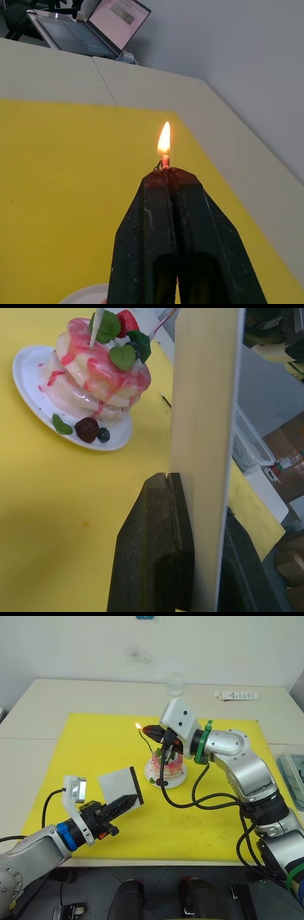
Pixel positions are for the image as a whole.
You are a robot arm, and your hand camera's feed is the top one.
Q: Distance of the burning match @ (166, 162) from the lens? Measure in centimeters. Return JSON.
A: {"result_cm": 10.3}
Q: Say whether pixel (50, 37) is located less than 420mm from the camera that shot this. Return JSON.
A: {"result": false}
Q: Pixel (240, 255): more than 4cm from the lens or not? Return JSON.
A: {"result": true}
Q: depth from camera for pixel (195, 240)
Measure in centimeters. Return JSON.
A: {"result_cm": 6.2}
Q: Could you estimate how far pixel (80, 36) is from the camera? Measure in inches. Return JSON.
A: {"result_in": 38.6}
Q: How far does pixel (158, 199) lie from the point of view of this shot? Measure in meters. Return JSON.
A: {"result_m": 0.072}
